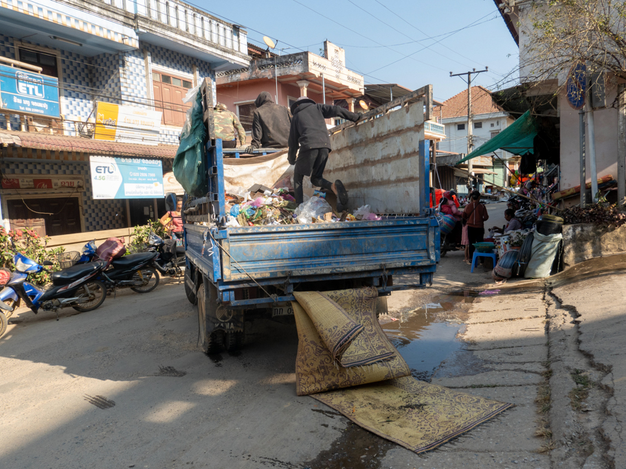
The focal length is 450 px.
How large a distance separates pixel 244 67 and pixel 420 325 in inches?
531

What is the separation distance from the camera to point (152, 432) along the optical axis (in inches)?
126

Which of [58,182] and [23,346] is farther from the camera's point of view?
[58,182]

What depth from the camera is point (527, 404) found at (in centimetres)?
322

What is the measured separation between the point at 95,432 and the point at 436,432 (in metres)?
2.37

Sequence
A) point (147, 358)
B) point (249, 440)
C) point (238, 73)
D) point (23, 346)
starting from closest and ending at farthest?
point (249, 440), point (147, 358), point (23, 346), point (238, 73)

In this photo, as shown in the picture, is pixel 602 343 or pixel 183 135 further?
pixel 183 135

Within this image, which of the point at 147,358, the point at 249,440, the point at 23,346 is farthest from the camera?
the point at 23,346

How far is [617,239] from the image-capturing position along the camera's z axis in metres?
7.21

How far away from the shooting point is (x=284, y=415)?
11.0 ft

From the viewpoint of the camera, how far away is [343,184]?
20.5ft

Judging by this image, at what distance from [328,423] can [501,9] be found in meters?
10.9

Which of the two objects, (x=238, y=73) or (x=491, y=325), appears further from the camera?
(x=238, y=73)

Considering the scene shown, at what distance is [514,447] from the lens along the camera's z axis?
2.69 meters

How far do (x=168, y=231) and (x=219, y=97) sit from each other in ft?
28.8

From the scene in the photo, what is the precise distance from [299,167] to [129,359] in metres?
2.90

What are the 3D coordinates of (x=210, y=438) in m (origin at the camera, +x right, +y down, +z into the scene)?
(-0.69, 1.37, 3.06)

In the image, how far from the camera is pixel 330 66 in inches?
688

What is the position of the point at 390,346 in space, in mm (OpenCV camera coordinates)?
(625, 899, 3611)

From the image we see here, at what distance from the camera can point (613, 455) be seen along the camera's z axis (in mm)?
2353

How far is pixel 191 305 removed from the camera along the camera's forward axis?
7264 mm

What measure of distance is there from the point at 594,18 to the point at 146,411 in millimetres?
7835

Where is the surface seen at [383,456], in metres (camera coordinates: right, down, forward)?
(0.43, 1.34, 2.72)
